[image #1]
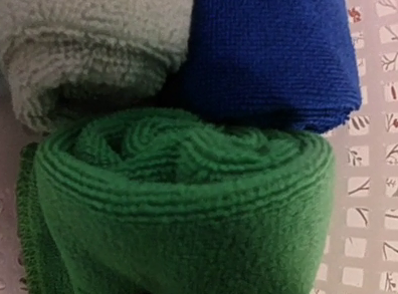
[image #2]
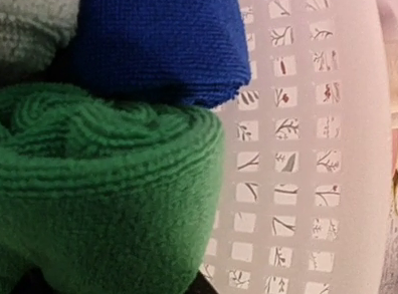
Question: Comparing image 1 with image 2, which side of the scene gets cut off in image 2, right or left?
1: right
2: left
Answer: 2

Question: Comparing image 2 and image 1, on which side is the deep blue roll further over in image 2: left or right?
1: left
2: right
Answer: 1

